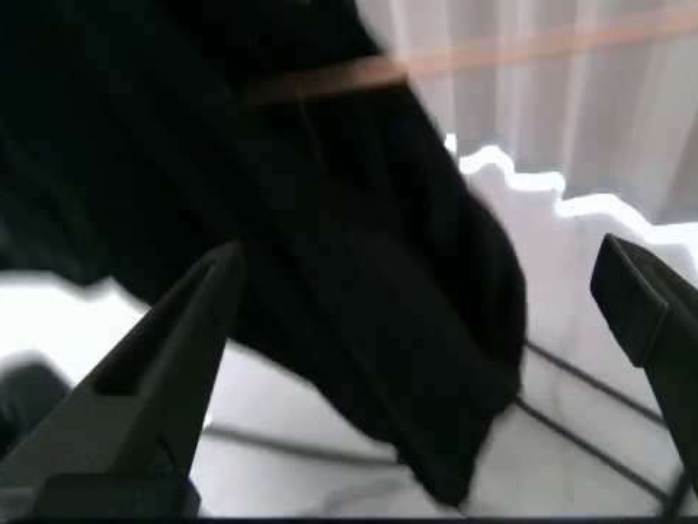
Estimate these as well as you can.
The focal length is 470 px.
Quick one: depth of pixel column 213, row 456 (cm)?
115.5 cm
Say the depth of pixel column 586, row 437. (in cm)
97.6 cm
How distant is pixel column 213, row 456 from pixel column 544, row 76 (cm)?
123.3 cm
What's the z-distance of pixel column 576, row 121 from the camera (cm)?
114.5 cm
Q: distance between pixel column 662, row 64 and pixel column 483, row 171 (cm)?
60.4 cm
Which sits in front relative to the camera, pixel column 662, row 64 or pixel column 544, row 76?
Pixel column 662, row 64
